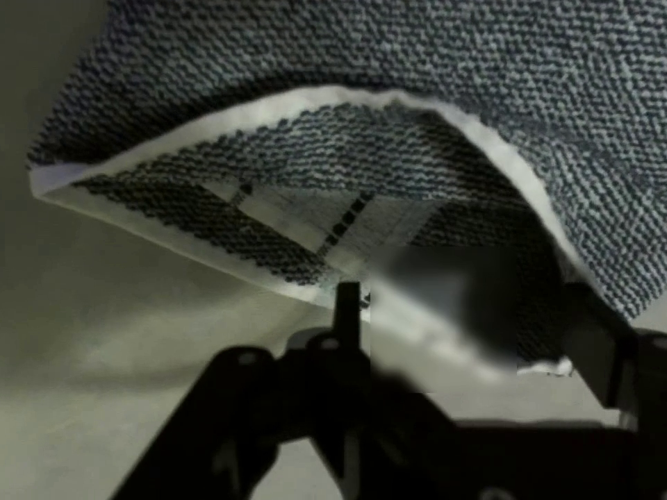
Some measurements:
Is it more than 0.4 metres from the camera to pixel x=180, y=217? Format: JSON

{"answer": false}

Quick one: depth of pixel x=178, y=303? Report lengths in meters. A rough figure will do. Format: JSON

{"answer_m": 0.24}

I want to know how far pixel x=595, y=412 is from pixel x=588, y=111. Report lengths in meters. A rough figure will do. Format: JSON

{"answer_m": 0.20}

